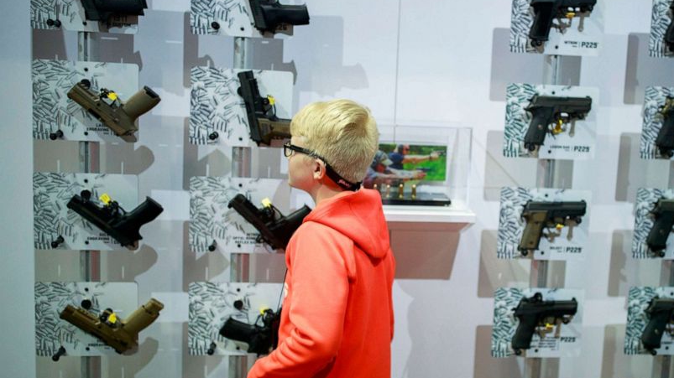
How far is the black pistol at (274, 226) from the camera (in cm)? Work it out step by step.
Opposite edges: (228, 202), (306, 216)
Actual size ~ 31.3 cm
Size in the image = sqrt((306 - 228)**2 + (216 - 202)**2) = 79 px
Focal length ~ 610 px
Distance = focal length * actual size / size in the image = 610 * 31.3 / 79 = 241.7 cm
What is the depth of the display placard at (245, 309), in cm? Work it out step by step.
Opposite edges: (187, 306), (280, 306)
Actual size ~ 37.5 cm
Size in the image = 280 - 187 = 93 px
Distance = focal length * actual size / size in the image = 610 * 37.5 / 93 = 246.0 cm
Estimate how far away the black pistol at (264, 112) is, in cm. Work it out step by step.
Opposite edges: (251, 70), (272, 146)
Actual size ~ 30.3 cm
Size in the image = sqrt((272 - 251)**2 + (146 - 70)**2) = 79 px
Distance = focal length * actual size / size in the image = 610 * 30.3 / 79 = 234.0 cm
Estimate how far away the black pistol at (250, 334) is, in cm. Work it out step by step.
Opposite edges: (219, 331), (278, 331)
Actual size ~ 23.7 cm
Size in the image = 278 - 219 = 59 px
Distance = focal length * actual size / size in the image = 610 * 23.7 / 59 = 245.0 cm
